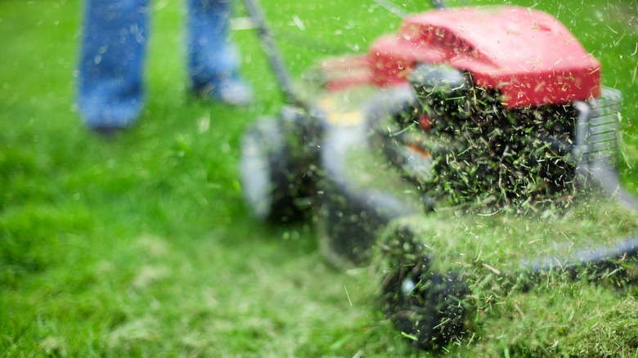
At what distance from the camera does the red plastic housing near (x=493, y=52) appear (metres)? 0.911 m
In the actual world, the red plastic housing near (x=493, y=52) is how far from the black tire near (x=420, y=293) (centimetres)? 36.1 cm
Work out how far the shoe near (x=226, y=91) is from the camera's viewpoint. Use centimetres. 201.6 cm
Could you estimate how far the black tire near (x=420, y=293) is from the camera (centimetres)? 97.2 cm
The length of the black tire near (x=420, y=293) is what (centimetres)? 18.1 cm
